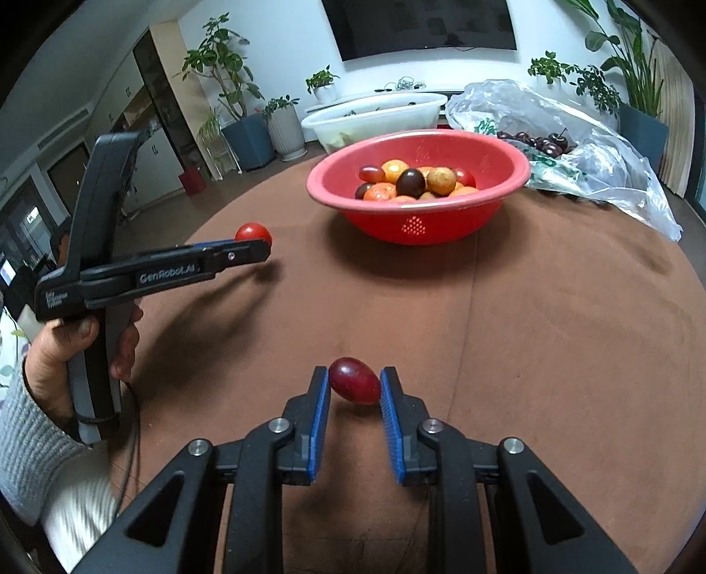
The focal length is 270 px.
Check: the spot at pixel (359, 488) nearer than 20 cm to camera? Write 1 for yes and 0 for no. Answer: 1
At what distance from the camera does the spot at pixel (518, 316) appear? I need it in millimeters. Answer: 149 mm
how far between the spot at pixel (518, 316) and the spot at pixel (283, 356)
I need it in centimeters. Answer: 15.5 cm
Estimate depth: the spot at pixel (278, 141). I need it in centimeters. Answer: 201.5 cm
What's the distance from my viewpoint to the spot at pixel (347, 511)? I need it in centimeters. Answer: 10.2 cm
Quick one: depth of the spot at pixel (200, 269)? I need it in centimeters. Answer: 13.5 cm
